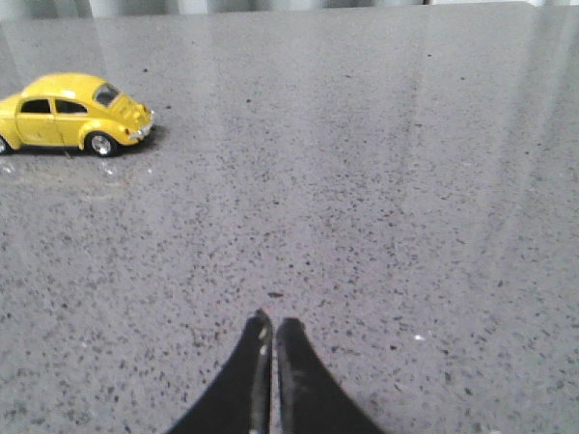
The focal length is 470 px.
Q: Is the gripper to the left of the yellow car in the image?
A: no
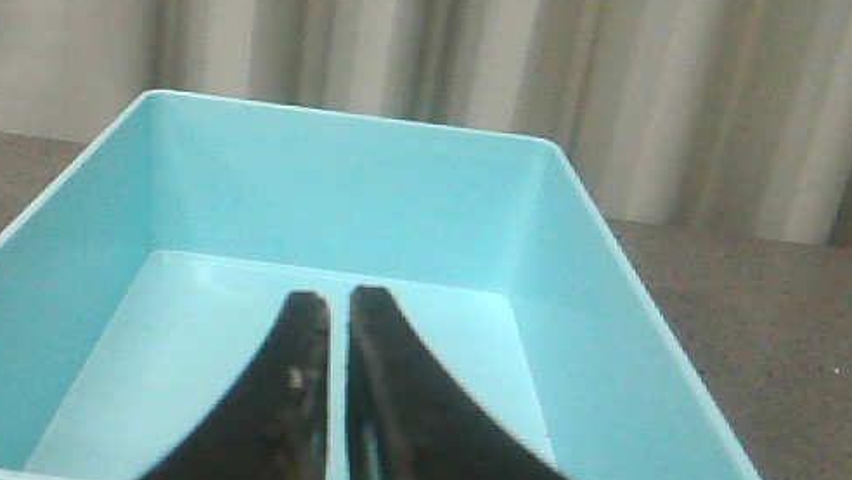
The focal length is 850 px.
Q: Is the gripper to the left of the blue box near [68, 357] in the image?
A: no
